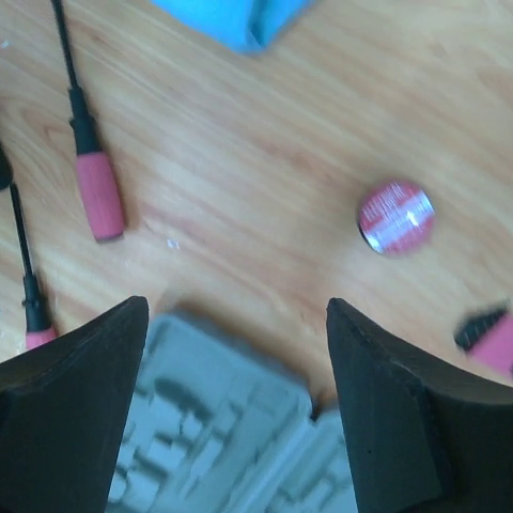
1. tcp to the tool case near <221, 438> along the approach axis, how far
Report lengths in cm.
About 1.3 cm along the axis.
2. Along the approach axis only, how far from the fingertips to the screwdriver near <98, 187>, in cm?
11.8 cm forward.
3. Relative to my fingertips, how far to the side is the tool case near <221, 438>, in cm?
Roughly 1.7 cm left.
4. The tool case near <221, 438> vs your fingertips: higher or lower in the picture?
In the picture, the tool case near <221, 438> appears lower than the fingertips.
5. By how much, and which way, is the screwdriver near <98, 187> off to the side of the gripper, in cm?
My estimate is 9.0 cm left.
